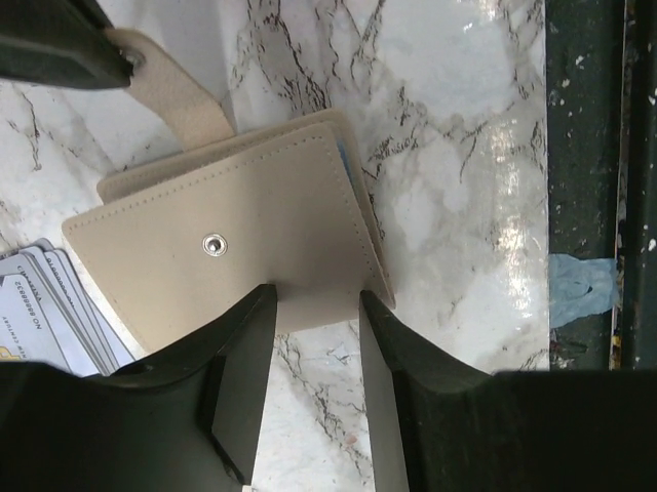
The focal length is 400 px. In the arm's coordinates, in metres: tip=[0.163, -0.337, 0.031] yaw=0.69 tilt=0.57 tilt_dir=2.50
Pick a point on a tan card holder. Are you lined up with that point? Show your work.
Tan card holder: at (258, 215)
Going straight down, the gripper lands at: (315, 299)
Error right in the image ≈ -0.018 m
Error up in the image ≈ 0.033 m
Image right, in the arm's axes = (cos(yaw), sin(yaw)) = (cos(0.69), sin(0.69)) = (0.771, 0.637)
Image up, in the arm's axes = (-sin(yaw), cos(yaw)) = (-0.637, 0.771)
Move = error right * image right + error up * image up = -0.018 * (0.771, 0.637) + 0.033 * (-0.637, 0.771) = (-0.035, 0.014) m
Target = tip + move = (0.163, -0.337) + (-0.035, 0.014) = (0.128, -0.323) m
Length of the move = sqrt((-0.035)^2 + 0.014^2) = 0.038 m
Lined up (within 0.02 m)? 0.038 >= 0.02, so no
